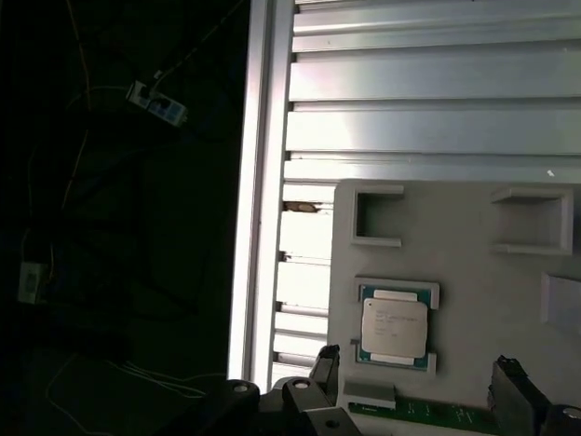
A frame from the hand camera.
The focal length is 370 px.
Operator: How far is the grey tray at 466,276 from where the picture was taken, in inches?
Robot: 10.0 inches
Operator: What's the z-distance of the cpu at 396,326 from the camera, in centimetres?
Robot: 24.9 centimetres
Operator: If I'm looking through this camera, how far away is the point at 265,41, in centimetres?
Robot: 29.9 centimetres
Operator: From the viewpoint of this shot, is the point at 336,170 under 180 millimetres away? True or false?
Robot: False
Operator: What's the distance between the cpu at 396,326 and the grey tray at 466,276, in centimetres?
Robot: 6.0 centimetres
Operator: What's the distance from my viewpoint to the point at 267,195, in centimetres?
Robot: 29.5 centimetres
